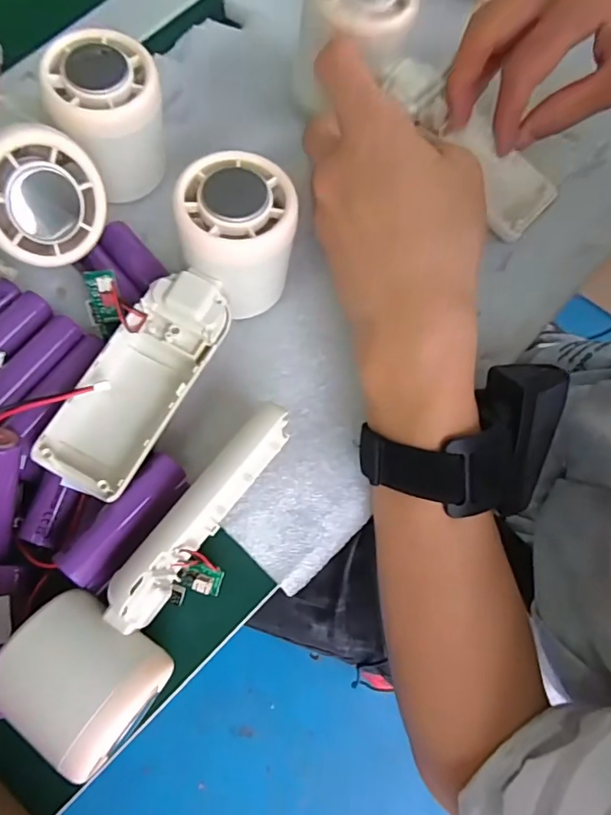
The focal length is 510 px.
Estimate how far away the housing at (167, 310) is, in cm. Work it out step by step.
Opposite edges: (271, 162), (87, 496)
Real span ≈ 17.7 cm
Span in the image = √((271 − 87)² + (496 − 162)²) = 381 px
Depth = focal length × real span / span in the image = 510 × 17.7 / 381 = 23.7 cm
